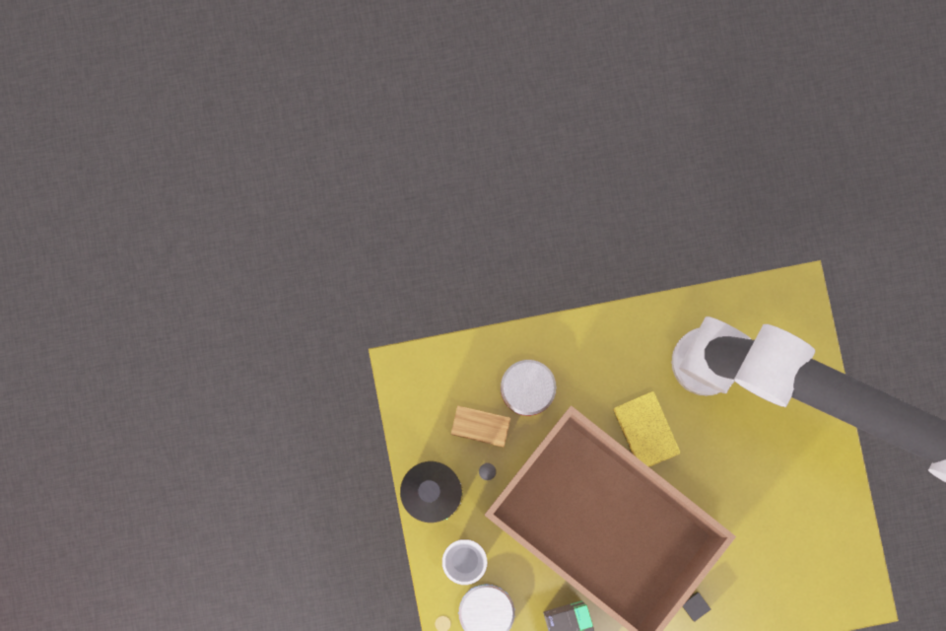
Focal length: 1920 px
How far does the cup at pixel (464, 562) sit from the block at pixel (696, 606)?

Best guess: 0.36 metres.

Along the viewing direction, how far away is the block at pixel (696, 606)?

Somewhere near 2.92 metres.

Who is nearer to the camera, the spot at (904, 347) or the sponge at pixel (646, 430)?

The closer one is the sponge at pixel (646, 430).

the depth at the spot at (262, 72)?

Its depth is about 3.80 metres.

Say whether the cup at pixel (464, 562) is located less than 1.3 metres from the camera that shot this. Write 1 for yes and 0 for no.

0

Report the depth value at the spot at (454, 422).

About 2.94 metres from the camera.

Estimate how far from the lens the spot at (408, 474) is.

Approximately 2.73 metres.

How far away does the spot at (764, 184) sit from the point where this was shot?

Estimated at 3.77 metres.

